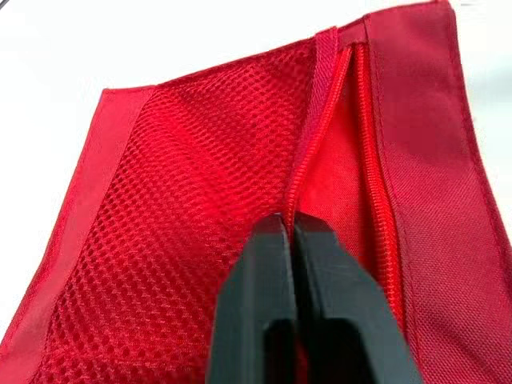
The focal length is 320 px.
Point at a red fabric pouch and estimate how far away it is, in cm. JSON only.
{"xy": [342, 126], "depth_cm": 11.5}
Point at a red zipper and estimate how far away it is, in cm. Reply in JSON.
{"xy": [386, 243], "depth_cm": 8.8}
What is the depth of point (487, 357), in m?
0.076
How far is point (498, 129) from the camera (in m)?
0.108
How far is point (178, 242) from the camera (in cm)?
11.3
